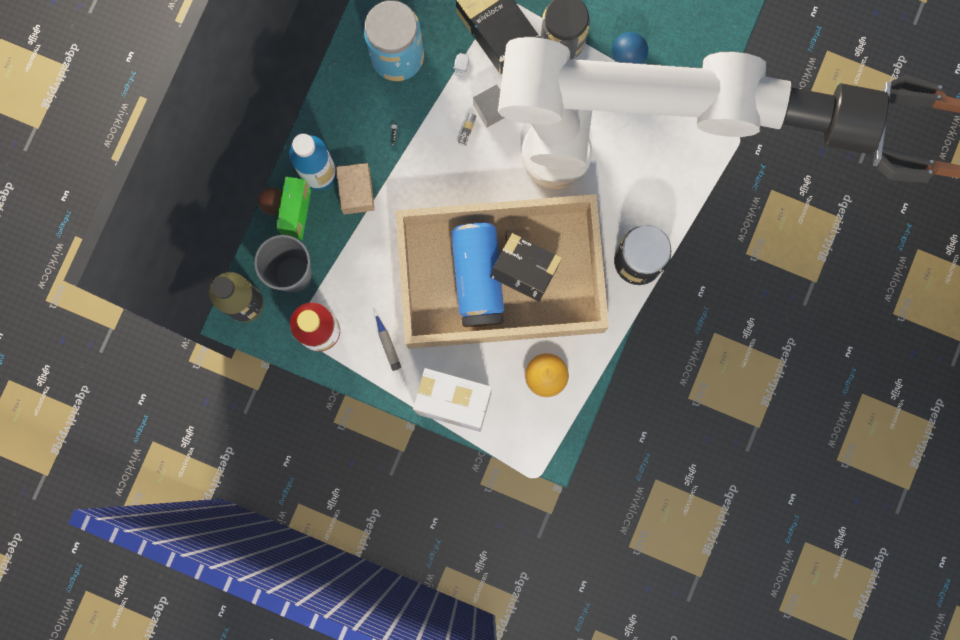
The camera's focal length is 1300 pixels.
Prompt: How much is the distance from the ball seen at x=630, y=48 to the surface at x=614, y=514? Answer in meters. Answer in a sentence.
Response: They're about 1.13 m apart.

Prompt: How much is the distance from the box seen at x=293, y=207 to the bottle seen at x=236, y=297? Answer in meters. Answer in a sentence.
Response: They're about 0.18 m apart.

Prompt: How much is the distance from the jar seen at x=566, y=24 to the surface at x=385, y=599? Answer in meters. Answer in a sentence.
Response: They're about 1.00 m apart.

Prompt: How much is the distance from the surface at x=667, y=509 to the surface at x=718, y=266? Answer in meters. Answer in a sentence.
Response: They're about 0.53 m apart.

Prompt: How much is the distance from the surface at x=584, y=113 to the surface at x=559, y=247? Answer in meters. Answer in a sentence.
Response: They're about 0.23 m apart.

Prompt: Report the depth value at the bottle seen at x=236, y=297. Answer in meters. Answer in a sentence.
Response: That's 1.85 m.

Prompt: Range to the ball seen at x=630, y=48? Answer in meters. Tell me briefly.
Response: About 1.98 m.

